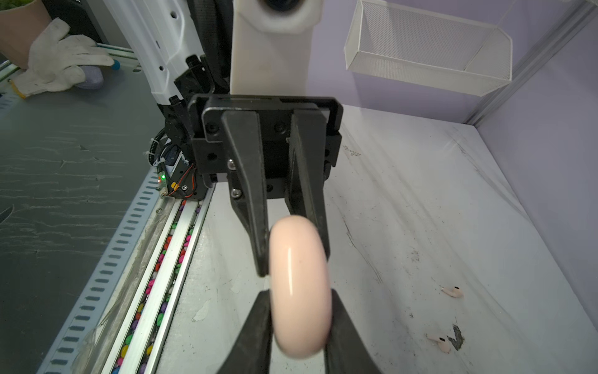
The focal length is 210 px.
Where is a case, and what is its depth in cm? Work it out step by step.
Position in the image: (299, 258)
Endpoints: (270, 288), (330, 285)
Size in the image = sqrt((330 - 270)^2 + (288 - 285)^2) = 60 px
Actual size: about 2.1 cm
Depth = focal length * actual size / size in the image = 210 * 2.1 / 60 = 7.3 cm
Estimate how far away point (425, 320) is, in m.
0.337
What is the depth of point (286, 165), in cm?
15.7
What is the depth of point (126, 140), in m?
0.447
